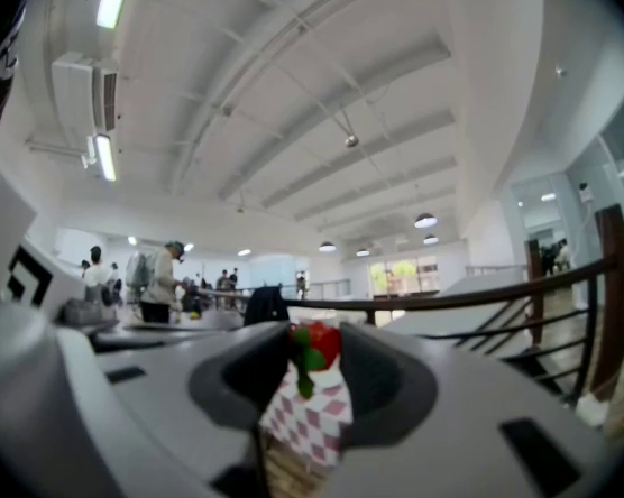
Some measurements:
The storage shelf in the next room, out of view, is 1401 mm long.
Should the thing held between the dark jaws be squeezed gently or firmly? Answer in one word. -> Gently
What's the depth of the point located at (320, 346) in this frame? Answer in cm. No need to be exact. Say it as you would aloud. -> ten centimetres
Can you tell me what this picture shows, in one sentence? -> A wide-angle view from a gripper shows its dark jaws around a red and green object, with a dark railing, a pink and white checkered surface and several people in a large white room.
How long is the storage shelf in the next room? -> The storage shelf is 1401 mm long.
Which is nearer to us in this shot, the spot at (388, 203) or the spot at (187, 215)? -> the spot at (187, 215)
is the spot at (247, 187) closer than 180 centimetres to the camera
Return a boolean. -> false
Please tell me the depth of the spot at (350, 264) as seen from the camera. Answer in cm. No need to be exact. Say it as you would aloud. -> six hundred eighteen centimetres
